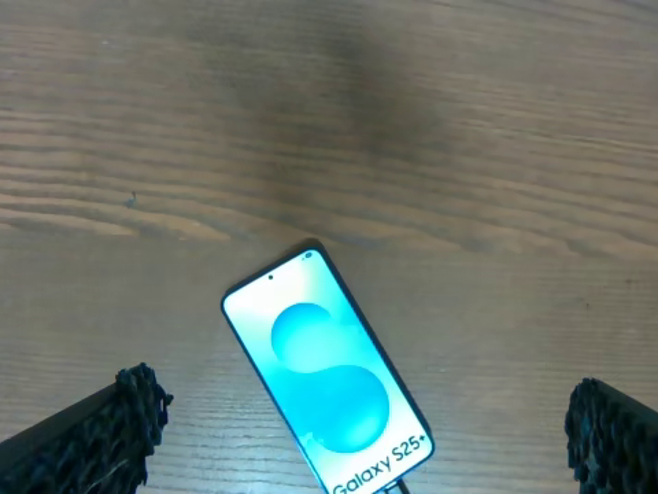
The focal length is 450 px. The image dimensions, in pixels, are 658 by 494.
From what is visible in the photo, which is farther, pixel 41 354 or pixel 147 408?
pixel 41 354

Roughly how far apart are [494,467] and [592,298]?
0.452ft

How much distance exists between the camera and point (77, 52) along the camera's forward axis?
321 millimetres

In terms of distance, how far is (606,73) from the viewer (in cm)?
33.3

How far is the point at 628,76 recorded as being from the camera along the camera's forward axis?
1.093 feet

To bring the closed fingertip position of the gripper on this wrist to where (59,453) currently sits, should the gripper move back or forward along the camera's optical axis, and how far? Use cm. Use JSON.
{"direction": "back", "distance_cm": 2.1}

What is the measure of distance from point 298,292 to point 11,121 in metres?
0.223

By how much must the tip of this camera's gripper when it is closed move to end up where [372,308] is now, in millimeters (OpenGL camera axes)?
(23, -8, -206)

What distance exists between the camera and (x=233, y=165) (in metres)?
0.313

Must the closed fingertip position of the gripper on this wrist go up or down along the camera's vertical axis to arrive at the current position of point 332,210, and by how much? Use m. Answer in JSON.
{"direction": "up", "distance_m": 0.059}

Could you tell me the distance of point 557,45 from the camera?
0.335m

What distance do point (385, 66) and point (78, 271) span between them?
25.3 cm

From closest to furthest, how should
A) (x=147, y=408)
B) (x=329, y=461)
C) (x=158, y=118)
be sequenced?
(x=147, y=408)
(x=329, y=461)
(x=158, y=118)

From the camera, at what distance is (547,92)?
0.329 meters

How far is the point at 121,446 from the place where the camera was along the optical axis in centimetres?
9.1

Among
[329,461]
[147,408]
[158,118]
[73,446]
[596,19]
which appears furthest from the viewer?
[596,19]

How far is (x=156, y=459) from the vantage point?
0.933 ft

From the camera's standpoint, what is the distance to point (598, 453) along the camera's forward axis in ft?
0.275

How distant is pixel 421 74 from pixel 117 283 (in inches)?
10.12

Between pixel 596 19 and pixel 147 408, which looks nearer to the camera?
pixel 147 408

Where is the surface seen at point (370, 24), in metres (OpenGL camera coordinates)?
(0.032, 0.167, -0.332)

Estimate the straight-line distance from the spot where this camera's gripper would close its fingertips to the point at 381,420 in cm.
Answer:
20.4

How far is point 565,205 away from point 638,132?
8.9 cm

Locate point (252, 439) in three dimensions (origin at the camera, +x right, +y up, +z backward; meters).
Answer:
(-0.048, -0.123, -0.287)

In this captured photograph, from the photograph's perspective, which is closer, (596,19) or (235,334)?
(235,334)

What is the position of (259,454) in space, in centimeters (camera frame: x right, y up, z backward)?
(-4.3, -13.2, -28.6)

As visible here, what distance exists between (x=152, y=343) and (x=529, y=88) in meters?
0.325
